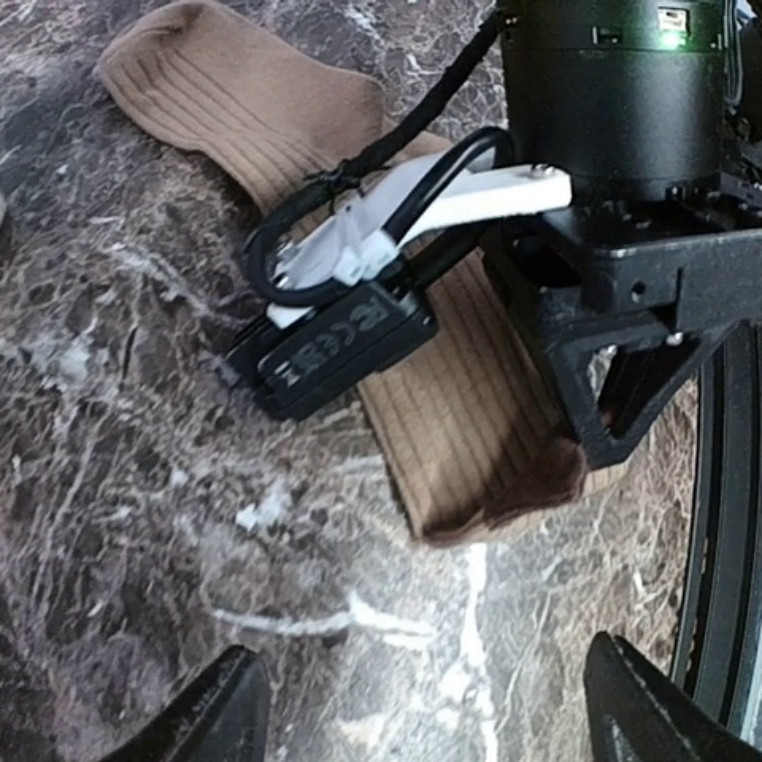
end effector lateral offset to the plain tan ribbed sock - right: 0.6 inches
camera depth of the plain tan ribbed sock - 7.4 inches
